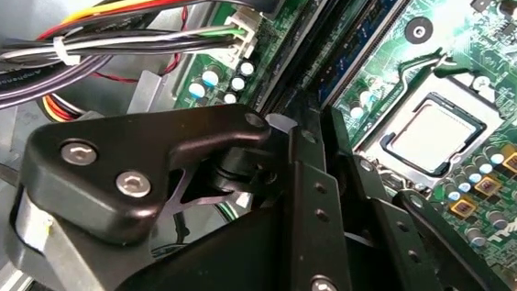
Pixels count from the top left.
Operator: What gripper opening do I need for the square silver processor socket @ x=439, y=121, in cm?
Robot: 5.5 centimeters.
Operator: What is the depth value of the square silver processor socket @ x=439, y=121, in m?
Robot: 0.174 meters.
